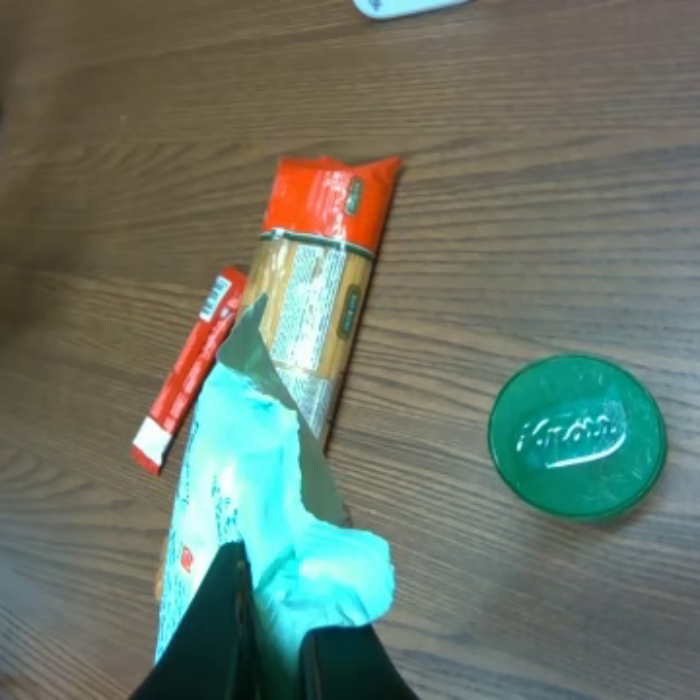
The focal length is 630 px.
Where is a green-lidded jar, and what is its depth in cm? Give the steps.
Location: (578, 438)
Opposite edges: (577, 356), (577, 518)
Size in pixels = 518 - 356 = 162 px
Physical size ≈ 6.3 cm
Depth = focal length * physical size / size in pixels = 630 * 6.3 / 162 = 24.5 cm
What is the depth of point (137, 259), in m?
0.516
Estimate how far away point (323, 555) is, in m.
0.084
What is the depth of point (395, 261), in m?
0.395
